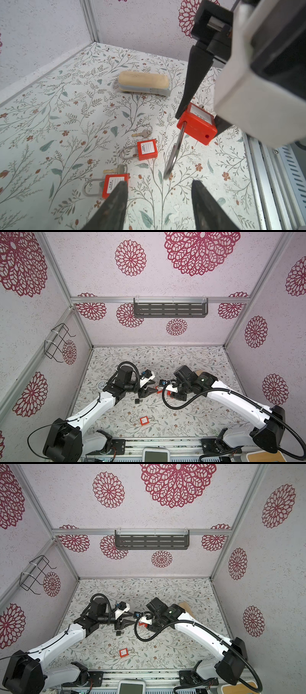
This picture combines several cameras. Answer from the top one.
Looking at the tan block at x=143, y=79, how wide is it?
67 mm

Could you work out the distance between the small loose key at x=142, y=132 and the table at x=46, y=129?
254 mm

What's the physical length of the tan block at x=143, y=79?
172 mm

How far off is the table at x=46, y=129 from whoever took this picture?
342 mm

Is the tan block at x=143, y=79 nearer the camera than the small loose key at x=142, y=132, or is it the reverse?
The small loose key

